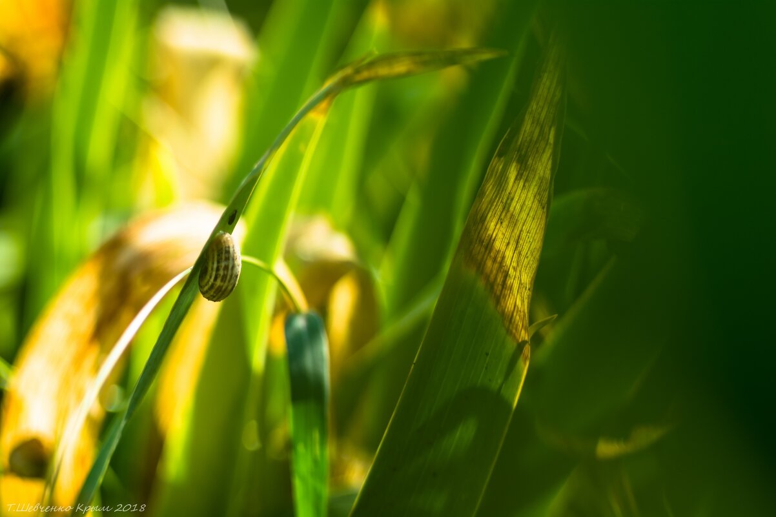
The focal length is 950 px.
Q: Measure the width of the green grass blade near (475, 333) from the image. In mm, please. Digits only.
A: 22
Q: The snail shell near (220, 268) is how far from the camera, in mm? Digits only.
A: 196
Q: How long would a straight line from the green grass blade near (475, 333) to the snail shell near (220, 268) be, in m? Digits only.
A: 0.055
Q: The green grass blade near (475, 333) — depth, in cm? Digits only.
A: 20.0
